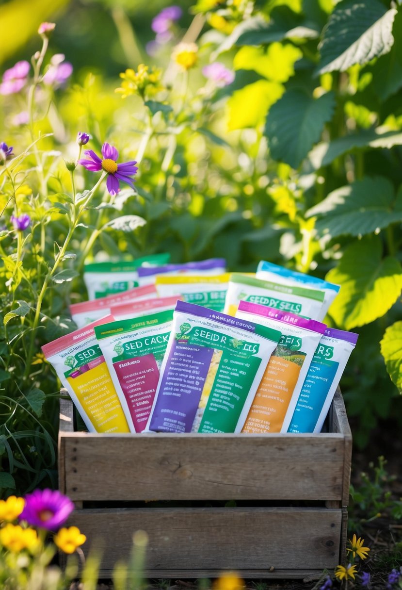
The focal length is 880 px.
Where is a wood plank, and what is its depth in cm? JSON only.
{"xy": [202, 466], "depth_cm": 87.8}
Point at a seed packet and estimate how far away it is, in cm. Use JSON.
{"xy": [210, 371], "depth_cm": 92.8}
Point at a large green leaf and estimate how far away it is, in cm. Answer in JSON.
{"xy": [357, 208], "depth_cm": 113.8}
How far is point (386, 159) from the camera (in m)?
1.27
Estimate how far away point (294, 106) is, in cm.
117.7
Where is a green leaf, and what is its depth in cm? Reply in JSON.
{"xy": [297, 124], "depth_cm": 115.1}
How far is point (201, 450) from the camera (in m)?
0.87
